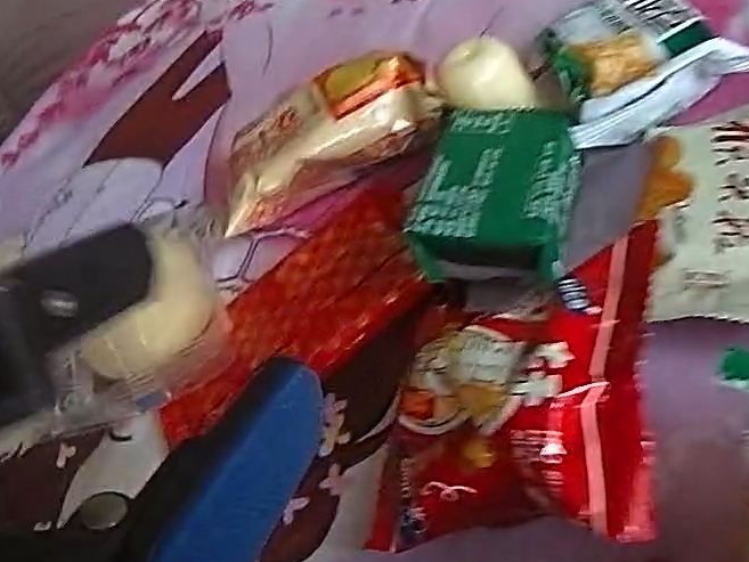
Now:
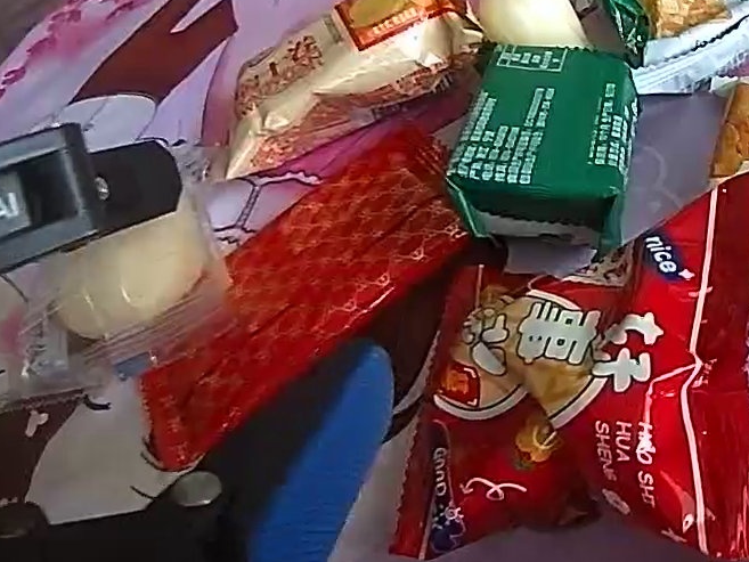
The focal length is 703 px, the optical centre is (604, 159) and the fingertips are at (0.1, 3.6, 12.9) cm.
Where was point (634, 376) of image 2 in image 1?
[544, 393]
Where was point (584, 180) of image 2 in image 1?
[517, 232]
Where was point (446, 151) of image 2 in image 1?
[409, 207]
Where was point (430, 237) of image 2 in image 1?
[400, 282]
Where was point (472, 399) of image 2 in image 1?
[429, 417]
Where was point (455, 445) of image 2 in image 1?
[417, 456]
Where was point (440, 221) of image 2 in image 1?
[410, 267]
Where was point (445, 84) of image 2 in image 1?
[414, 145]
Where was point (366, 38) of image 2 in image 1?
[341, 107]
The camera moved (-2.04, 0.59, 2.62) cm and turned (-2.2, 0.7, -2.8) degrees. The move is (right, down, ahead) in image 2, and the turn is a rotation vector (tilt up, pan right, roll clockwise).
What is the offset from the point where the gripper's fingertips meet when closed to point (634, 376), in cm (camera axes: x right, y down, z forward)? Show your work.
In image 1: (544, 393)
Lens distortion: small
Corrected for the turn = (544, 393) rotated by (2.2, -0.7, 2.8) degrees = (526, 360)
Shift in x = 526 − 634 = -108 px
Pixels from centre = 526 − 604 = -78 px
Depth = (focal length × move right − pixels from centre × move ahead) / shift = (703 × (-2.04) − (-78) × 2.62) / (-108) = (-1434.12 − (-204.36)) / (-108) = -1229.76 / (-108) = 11.4 cm
Right of the camera = (x − centre x) × depth / focal length = (634 − 604) × 11.4 / 703 = 0.5 cm
Down from the camera = (y − centre y) × depth / focal length = (376 − 159) × 11.4 / 703 = 3.5 cm
Offset = (right, down, depth) − fingertips = (0.5, 3.5, 11.4) − (0.1, 3.6, 12.9) = (0.4, -0.1, -1.5) cm
Between the fingers? yes
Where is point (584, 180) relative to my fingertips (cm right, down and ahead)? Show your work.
In image 1: (517, 232)
Lens distortion: small
Corrected for the turn = (517, 232) rotated by (2.2, -0.7, 2.8) degrees = (506, 200)
Shift in x = 506 − 584 = -78 px
Pixels from centre = 506 − 604 = -98 px
Depth = (focal length × move right − pixels from centre × move ahead) / shift = (703 × (-2.04) − (-98) × 2.62) / (-78) = (-1434.12 − (-256.76)) / (-78) = -1177.36 / (-78) = 15.1 cm
Right of the camera = (x − centre x) × depth / focal length = (584 − 604) × 15.1 / 703 = -0.4 cm
Down from the camera = (y − centre y) × depth / focal length = (180 − 159) × 15.1 / 703 = 0.5 cm
Offset = (right, down, depth) − fingertips = (-0.4, 0.5, 15.1) − (0.1, 3.6, 12.9) = (-0.5, -3.1, 2.2) cm
Between the fingers? no
